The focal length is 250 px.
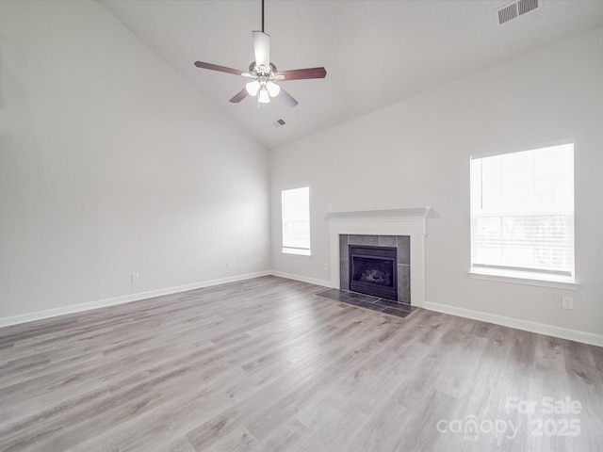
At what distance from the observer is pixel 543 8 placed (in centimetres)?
240

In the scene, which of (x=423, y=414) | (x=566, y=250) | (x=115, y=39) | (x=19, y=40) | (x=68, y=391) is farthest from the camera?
(x=115, y=39)

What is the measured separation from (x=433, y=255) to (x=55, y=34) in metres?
6.37

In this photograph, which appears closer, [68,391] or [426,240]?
[68,391]

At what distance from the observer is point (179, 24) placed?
12.5 feet

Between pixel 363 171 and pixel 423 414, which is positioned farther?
pixel 363 171

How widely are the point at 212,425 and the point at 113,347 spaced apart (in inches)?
70.8

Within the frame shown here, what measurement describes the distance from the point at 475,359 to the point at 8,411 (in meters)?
3.74

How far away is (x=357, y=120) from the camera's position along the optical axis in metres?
4.49

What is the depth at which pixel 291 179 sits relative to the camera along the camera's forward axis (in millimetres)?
5758

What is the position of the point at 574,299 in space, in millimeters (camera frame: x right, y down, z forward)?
(2870, 778, 2617)

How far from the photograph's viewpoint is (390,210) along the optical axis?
156 inches

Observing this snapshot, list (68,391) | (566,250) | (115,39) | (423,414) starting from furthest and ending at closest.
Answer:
1. (115,39)
2. (566,250)
3. (68,391)
4. (423,414)

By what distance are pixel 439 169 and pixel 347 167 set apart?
162 centimetres

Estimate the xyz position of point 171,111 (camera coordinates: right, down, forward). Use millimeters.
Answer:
(-2459, -2157, 4688)

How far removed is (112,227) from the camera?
4.07m

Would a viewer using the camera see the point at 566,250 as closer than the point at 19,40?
Yes

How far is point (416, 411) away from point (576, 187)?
282 cm

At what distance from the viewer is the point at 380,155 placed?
13.8 feet

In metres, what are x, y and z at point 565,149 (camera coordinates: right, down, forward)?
(2.88, -0.84, 2.71)

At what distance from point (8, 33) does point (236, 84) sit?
2.98 metres

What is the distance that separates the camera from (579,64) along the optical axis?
258 centimetres

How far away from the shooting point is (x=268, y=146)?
616 centimetres
